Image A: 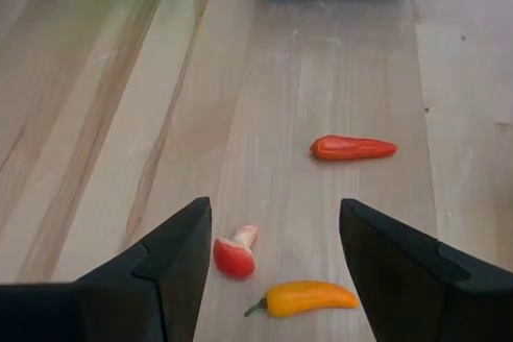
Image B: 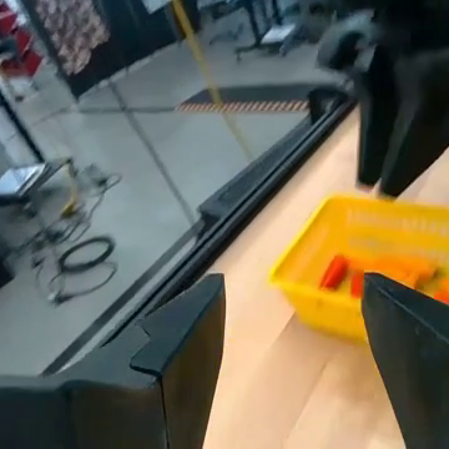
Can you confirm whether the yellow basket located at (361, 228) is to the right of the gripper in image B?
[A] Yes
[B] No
[A]
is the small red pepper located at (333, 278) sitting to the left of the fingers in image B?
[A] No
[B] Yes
[A]
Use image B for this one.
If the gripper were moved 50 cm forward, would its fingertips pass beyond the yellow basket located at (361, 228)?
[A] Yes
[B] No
[A]
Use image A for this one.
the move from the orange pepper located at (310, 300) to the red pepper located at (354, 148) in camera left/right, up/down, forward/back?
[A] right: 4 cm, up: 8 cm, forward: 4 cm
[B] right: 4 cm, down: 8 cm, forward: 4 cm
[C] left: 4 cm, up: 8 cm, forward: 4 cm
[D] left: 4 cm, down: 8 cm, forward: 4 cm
[A]
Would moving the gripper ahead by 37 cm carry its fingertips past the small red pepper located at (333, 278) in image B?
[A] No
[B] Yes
[B]
